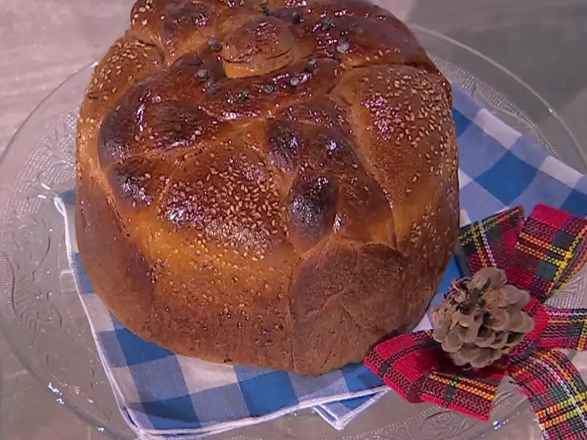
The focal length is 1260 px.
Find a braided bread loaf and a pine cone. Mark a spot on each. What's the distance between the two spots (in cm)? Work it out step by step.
Braided bread loaf: at (266, 174), depth ≈ 68.5 cm
Pine cone: at (481, 318), depth ≈ 65.2 cm
Offset across the image ≈ 13.5 cm
Depth offset = 68.5 - 65.2 = 3.3 cm
Distance = √(offset across the image² + depth offset²) = √(13.5² + 3.3²) = 13.9 cm
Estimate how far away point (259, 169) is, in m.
0.685
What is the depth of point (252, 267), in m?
0.684
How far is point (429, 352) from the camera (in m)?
0.686
